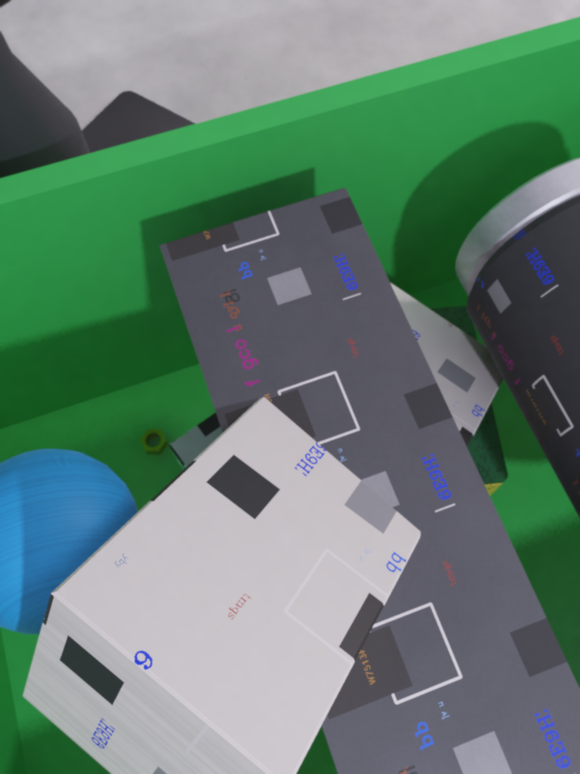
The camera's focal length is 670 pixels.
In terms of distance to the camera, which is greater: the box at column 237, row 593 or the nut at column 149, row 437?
the nut
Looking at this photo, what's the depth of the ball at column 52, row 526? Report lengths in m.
0.197 m from the camera.
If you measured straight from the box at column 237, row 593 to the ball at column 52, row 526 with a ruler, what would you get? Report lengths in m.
Around 0.065 m.
